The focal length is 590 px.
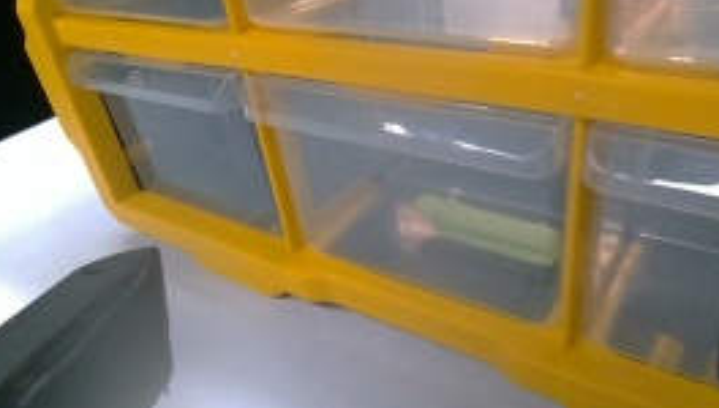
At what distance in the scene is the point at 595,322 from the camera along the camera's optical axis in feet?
0.602

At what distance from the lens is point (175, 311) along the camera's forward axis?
27.5cm

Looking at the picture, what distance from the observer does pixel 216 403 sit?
22.5 centimetres

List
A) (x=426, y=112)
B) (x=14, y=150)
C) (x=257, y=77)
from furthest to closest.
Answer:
(x=14, y=150) → (x=257, y=77) → (x=426, y=112)

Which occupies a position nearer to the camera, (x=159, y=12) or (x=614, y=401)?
(x=614, y=401)

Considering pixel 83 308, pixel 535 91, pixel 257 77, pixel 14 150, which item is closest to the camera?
pixel 83 308

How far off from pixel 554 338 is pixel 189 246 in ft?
0.593

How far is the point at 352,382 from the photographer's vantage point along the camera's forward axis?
0.732ft

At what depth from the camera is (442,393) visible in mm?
212

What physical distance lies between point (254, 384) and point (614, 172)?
0.157 metres

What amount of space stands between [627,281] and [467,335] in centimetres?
6.2

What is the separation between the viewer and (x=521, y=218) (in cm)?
18.3

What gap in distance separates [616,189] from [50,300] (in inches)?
4.78

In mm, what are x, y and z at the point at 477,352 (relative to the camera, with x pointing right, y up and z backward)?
(43, -54, -209)

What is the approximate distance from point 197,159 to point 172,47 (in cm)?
6.0

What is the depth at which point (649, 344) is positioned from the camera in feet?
0.574

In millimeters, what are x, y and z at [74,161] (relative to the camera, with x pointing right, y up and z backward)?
(-205, 30, -438)

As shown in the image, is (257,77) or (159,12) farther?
(159,12)

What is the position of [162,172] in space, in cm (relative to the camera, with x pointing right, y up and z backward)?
(-9.9, 1.5, -30.3)

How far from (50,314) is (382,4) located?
133mm

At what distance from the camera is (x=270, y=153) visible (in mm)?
233

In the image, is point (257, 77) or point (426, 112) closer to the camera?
point (426, 112)

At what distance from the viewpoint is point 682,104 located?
0.425 feet
